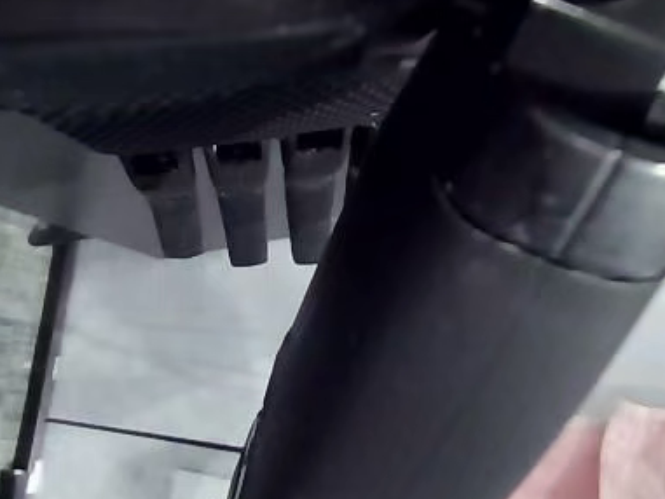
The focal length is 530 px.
**Question:** How far into the scene is the surface at (276, 129), counting from the camera? Reply in plain English.
**Answer:** The surface at (276, 129) lies at roughly 3.1 inches from the camera.

**Question:** Where along the depth axis is the surface at (351, 430), counting from the camera? Reply in plain English.
**Answer:** From the lens, the surface at (351, 430) is about 2.6 inches away.

**Question:** I'd like the distance from the camera to the surface at (323, 119). Reply in plain English.
**Answer:** From where the picture was taken, the surface at (323, 119) is about 3.0 inches away.

